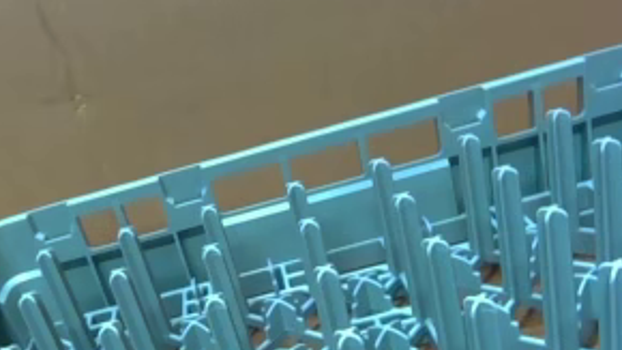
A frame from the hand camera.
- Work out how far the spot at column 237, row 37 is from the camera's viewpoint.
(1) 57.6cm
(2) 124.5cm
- (1)
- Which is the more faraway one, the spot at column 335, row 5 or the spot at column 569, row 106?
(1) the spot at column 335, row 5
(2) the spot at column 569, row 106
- (1)
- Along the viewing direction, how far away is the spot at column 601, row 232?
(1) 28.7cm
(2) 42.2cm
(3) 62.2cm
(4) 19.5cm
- (2)
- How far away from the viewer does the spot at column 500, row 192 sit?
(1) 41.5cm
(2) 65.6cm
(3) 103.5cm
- (1)
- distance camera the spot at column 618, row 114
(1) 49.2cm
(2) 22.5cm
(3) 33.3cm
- (1)
